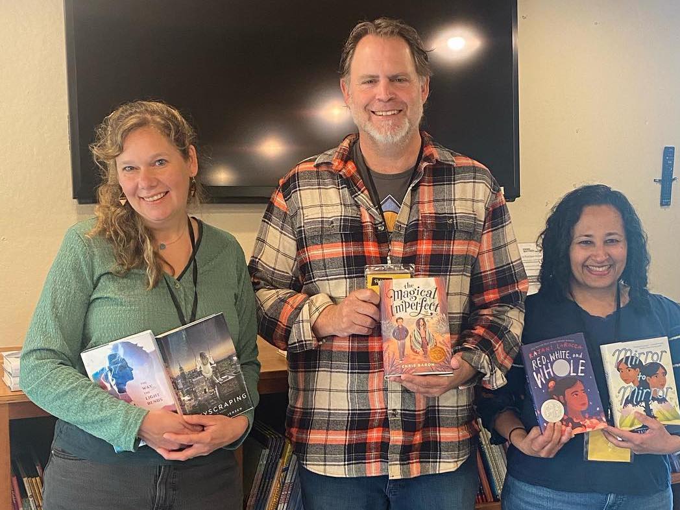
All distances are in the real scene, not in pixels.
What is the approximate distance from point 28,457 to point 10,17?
1189 mm

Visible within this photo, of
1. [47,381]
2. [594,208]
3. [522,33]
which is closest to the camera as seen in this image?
[47,381]

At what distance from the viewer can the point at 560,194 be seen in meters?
2.96

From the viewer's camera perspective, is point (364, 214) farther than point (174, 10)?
No

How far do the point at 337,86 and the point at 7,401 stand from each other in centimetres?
135

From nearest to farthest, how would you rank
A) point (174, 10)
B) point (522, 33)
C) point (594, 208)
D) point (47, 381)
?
point (47, 381) < point (594, 208) < point (174, 10) < point (522, 33)

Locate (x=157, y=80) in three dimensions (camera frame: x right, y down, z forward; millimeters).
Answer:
(-524, -502, 2300)

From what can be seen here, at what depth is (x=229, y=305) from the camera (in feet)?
5.23

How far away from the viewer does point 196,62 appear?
7.67 ft

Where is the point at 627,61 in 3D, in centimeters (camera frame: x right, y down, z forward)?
(110, -75, 300)

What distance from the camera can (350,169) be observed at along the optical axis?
1.69 metres

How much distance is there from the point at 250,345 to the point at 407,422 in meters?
0.37

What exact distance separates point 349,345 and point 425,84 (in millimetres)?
602

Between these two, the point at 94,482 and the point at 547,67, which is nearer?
the point at 94,482

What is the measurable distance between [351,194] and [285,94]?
2.88 feet

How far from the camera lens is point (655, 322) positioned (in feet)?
5.81

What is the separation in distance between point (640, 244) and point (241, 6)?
1.36 metres

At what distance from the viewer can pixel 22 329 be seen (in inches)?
90.0

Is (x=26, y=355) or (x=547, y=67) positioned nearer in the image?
(x=26, y=355)

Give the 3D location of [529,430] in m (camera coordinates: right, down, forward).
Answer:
(0.42, 0.39, 1.73)

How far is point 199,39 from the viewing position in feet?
7.69

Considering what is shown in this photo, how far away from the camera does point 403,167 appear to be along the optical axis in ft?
5.64

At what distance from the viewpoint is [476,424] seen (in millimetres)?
1749
